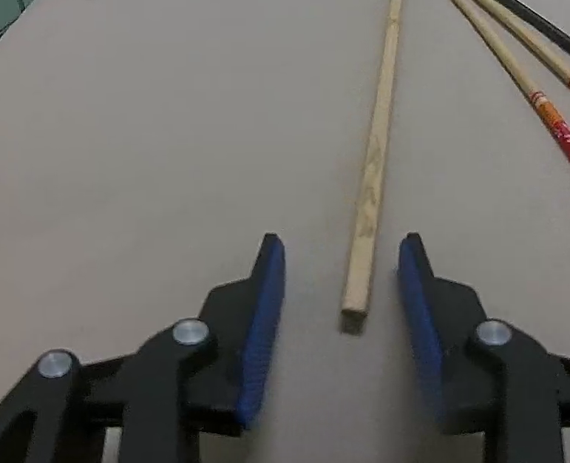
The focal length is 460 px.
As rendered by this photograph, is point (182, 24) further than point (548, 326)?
Yes

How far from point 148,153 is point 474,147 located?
4.74 inches

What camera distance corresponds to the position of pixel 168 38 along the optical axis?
0.674 ft

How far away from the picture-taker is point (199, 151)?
162 millimetres

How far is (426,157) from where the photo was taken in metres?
0.152

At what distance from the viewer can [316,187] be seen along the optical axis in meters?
0.149

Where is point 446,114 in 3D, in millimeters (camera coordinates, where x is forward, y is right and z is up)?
(163, 62, 44)

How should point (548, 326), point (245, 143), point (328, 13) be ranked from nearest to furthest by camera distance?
1. point (548, 326)
2. point (245, 143)
3. point (328, 13)

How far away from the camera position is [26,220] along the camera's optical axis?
0.150m

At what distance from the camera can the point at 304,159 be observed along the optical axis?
15.6 cm

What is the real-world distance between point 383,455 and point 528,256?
7.4 centimetres

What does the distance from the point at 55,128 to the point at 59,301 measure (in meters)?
0.083

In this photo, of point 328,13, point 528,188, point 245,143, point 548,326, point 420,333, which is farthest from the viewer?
point 328,13

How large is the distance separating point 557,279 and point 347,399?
72 mm

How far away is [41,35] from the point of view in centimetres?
22.3

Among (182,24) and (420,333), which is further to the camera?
(182,24)

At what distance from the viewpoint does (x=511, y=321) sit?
117 millimetres

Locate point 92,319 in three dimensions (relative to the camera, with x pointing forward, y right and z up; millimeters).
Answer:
(128, -58, -28)

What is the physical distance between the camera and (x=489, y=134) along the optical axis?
6.11 inches

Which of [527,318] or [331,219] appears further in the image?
[331,219]

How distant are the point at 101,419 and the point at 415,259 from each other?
81mm

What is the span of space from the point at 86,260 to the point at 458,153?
0.435 ft

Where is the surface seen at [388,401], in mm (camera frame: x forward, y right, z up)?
(110, 25, -45)
